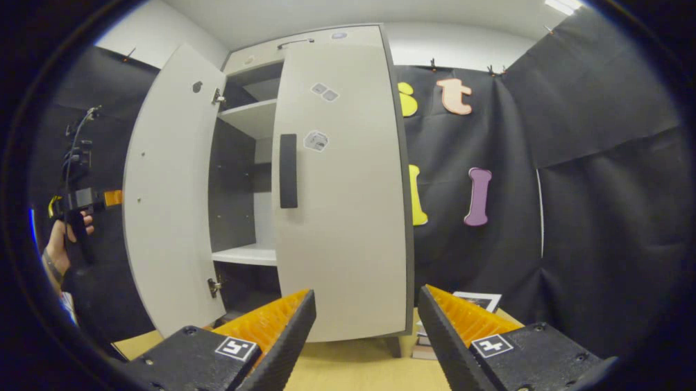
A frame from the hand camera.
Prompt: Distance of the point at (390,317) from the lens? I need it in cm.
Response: The camera is 40.0 centimetres from the point at (390,317).

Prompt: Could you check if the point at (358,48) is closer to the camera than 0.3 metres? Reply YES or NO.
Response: NO

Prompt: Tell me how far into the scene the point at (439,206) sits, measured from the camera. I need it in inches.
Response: About 35.8 inches.

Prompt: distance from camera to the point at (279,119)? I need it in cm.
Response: 42.2 centimetres.

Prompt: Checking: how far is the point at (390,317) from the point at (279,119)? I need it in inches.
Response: 20.7 inches or so.

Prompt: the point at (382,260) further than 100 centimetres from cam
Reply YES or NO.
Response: NO

